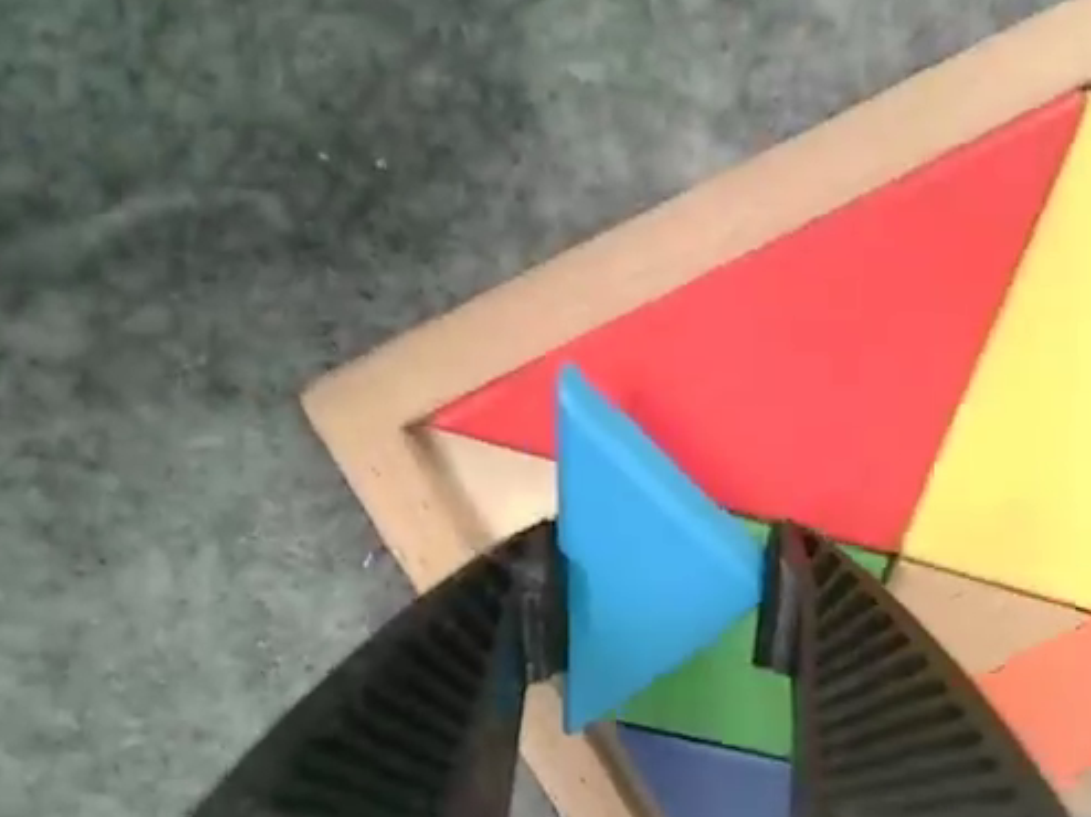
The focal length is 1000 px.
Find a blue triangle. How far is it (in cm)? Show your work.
Position in the image: (663, 566)
Opposite edges: (562, 550), (756, 542)
Span in the image = √((756 − 562)² + (550 − 542)²) = 194 px
Physical span ≈ 2.4 cm
Depth = focal length × physical span / span in the image = 1000 × 2.4 / 194 = 12.4 cm
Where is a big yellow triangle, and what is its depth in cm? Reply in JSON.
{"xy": [1076, 491], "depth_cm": 14.6}
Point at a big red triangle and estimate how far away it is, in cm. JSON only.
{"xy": [800, 374], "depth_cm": 13.4}
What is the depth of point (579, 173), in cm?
13.0
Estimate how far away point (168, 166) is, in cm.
12.2
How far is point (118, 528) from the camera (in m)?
0.132
